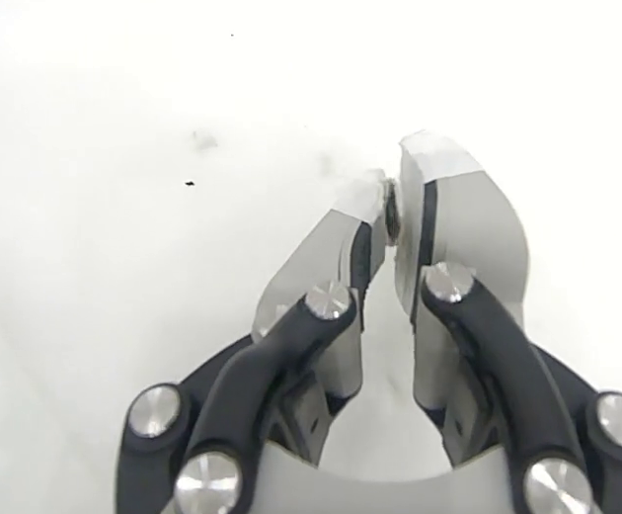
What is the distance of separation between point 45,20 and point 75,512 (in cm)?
15.9

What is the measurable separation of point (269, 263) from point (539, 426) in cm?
9.8

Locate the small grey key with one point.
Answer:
[389,213]

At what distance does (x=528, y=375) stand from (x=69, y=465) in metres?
0.133

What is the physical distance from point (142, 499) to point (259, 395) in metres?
0.020

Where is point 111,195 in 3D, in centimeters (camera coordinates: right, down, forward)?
(-6.3, -2.0, 15.6)

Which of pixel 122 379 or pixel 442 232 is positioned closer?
pixel 442 232

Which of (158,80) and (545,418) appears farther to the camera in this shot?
(158,80)

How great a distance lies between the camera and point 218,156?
0.156m

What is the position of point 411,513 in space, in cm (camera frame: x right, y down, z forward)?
(1.2, 3.1, 6.2)

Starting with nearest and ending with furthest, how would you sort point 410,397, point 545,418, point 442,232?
point 545,418, point 442,232, point 410,397

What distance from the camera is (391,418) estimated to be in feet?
0.479

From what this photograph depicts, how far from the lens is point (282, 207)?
154 mm

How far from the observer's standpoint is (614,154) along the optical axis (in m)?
0.154

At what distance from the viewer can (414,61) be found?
15.9 cm

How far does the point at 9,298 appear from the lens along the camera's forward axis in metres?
0.154

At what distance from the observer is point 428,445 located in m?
0.145

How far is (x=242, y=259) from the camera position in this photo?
0.499 ft
